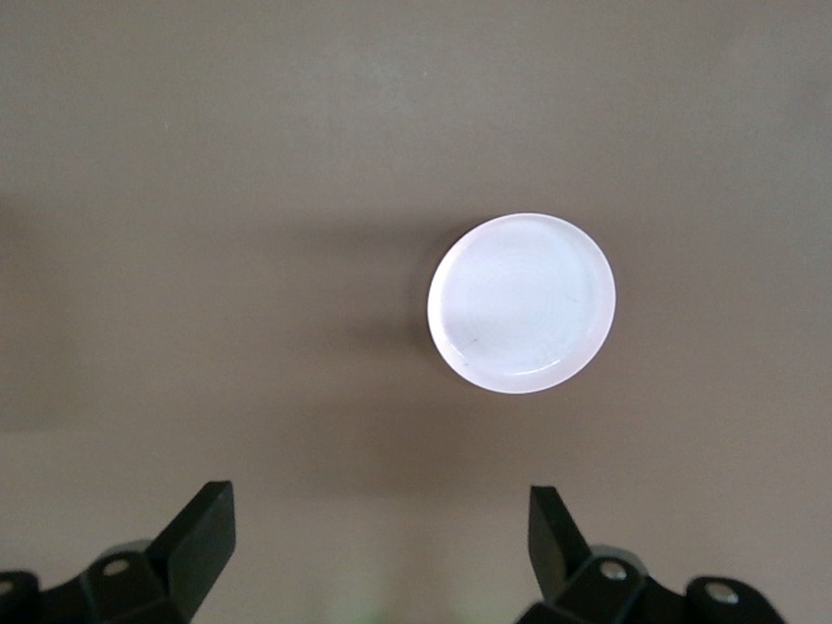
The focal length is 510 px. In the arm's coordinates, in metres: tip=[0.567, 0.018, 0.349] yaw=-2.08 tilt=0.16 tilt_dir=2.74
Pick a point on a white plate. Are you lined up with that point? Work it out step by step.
White plate: pixel (521, 299)
Where the gripper would land: (398, 278)
Gap right in the image ≈ 0.125 m
Gap up in the image ≈ -0.024 m
Image right, in the arm's axes = (cos(yaw), sin(yaw)) = (cos(-2.08), sin(-2.08)) = (-0.487, -0.873)
Image up, in the arm's axes = (-sin(yaw), cos(yaw)) = (0.873, -0.487)
Move = gap right * image right + gap up * image up = 0.125 * (-0.487, -0.873) + (-0.024) * (0.873, -0.487) = (-0.082, -0.097) m
Target = tip + move = (0.567, 0.018) + (-0.082, -0.097) = (0.485, -0.079) m
Length of the move = sqrt((-0.082)^2 + (-0.097)^2) = 0.127 m
Lined up (within 0.02 m)? 0.127 >= 0.02, so no
